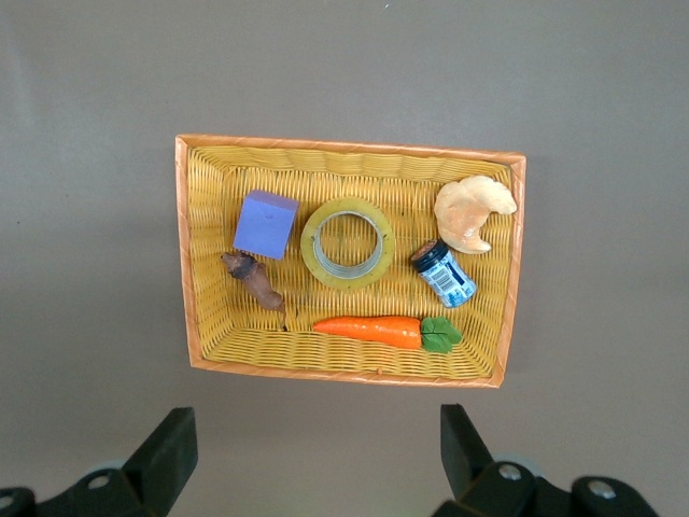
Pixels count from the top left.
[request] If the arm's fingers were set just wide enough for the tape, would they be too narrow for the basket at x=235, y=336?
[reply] yes
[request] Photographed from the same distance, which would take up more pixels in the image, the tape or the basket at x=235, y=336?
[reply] the basket
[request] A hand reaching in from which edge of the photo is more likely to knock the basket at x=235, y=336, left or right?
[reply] left
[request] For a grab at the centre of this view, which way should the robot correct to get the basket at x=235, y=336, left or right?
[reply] left
